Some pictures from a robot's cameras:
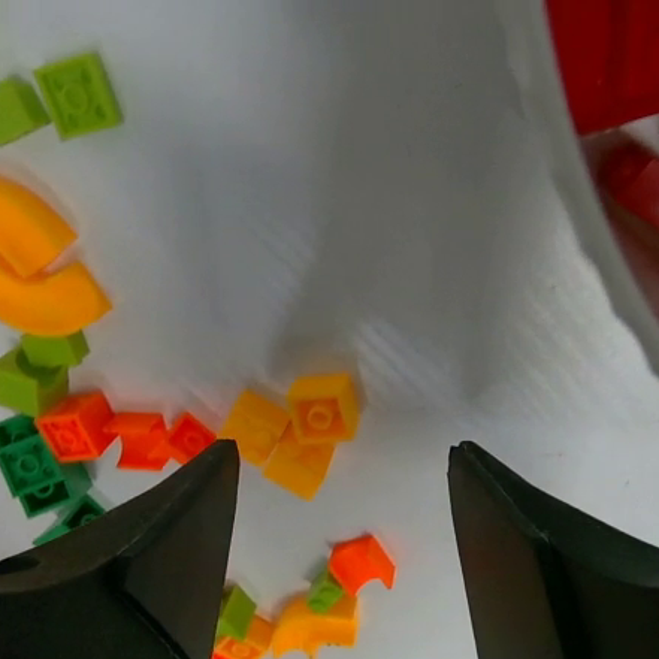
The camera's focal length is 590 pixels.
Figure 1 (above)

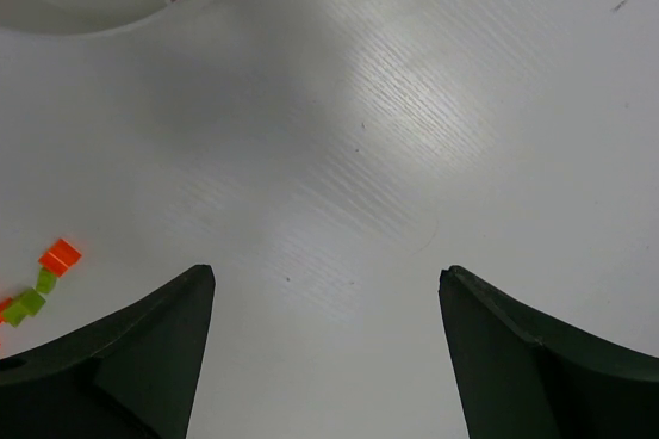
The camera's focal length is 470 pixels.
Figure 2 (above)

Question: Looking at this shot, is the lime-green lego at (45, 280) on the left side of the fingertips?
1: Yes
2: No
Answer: 1

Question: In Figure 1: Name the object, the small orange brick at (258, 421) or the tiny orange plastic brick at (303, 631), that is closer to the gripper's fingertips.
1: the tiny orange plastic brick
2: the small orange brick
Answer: 2

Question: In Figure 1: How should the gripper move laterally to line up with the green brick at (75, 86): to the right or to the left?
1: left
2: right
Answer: 1

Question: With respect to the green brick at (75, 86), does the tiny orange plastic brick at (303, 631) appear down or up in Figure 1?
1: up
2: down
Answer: 2

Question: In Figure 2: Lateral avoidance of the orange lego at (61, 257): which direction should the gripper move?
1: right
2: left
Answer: 1

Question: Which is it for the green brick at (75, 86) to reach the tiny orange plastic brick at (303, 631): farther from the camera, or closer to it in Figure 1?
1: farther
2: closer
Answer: 1

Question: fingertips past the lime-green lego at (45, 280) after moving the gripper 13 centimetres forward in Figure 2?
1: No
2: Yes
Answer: 2

